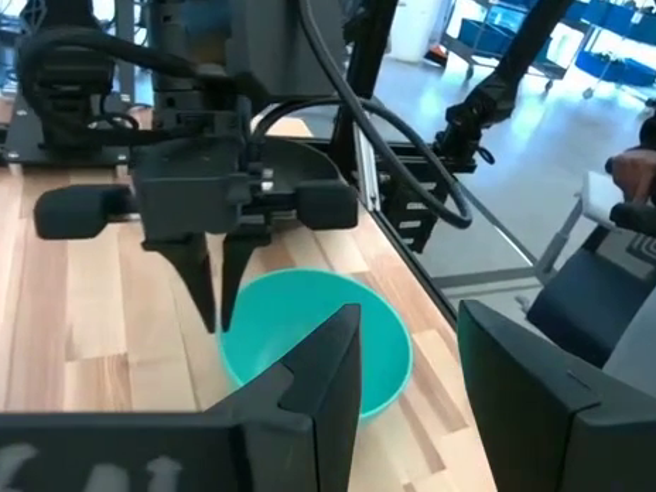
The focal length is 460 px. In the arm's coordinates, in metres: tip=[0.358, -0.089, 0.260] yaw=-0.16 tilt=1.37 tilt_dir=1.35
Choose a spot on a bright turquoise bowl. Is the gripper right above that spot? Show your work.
Bright turquoise bowl: at (287, 301)
Where the gripper would land: below the picture
Error right in the picture ≈ -0.032 m
Error up in the picture ≈ 0.230 m
Picture right, in the arm's axes = (cos(yaw), sin(yaw)) = (cos(-0.16), sin(-0.16)) = (0.987, -0.159)
Picture up, in the arm's axes = (-sin(yaw), cos(yaw)) = (0.159, 0.987)
Move = error right * picture right + error up * picture up = -0.032 * (0.987, -0.159) + 0.230 * (0.159, 0.987) = (0.005, 0.232) m
Goal = tip + move = (0.358, -0.089) + (0.005, 0.232) = (0.363, 0.143) m
Length of the move = sqrt(0.005^2 + 0.232^2) = 0.232 m
Lined up (within 0.02 m)? 0.232 >= 0.02, so no
